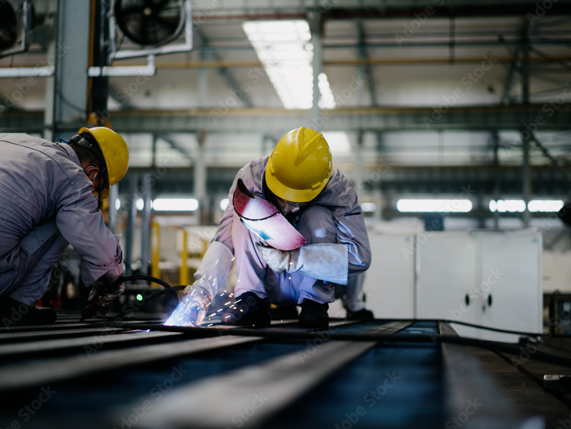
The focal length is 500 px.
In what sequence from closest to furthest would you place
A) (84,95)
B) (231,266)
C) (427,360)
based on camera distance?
1. (427,360)
2. (231,266)
3. (84,95)

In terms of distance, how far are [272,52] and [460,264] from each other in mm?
5720

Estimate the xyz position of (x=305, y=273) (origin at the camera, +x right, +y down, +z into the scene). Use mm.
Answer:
(89, 262, 2223)

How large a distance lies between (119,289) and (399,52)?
9530mm

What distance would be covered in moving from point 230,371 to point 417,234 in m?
6.29

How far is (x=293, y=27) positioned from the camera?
28.9 ft

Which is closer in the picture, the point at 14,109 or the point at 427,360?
the point at 427,360

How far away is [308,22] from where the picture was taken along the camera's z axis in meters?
8.27

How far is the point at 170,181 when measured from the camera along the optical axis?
18.4 m

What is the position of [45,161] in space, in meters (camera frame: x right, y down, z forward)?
(-0.99, -0.22, 2.04)

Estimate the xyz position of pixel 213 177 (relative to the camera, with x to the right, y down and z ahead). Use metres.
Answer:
(-2.58, -1.31, 17.73)

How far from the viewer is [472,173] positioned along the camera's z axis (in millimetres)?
15645

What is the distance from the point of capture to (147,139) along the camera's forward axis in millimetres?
15634

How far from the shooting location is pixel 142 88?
1298 centimetres

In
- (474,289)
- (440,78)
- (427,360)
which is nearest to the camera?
(427,360)

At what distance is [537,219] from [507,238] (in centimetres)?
1193

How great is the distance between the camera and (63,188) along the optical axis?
2098 millimetres

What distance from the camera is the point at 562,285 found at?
12.2 meters

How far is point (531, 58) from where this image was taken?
409 inches

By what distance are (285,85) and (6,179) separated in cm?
991

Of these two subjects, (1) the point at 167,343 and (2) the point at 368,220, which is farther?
(2) the point at 368,220

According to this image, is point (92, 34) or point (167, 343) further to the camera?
point (92, 34)

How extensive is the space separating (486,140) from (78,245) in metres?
14.5
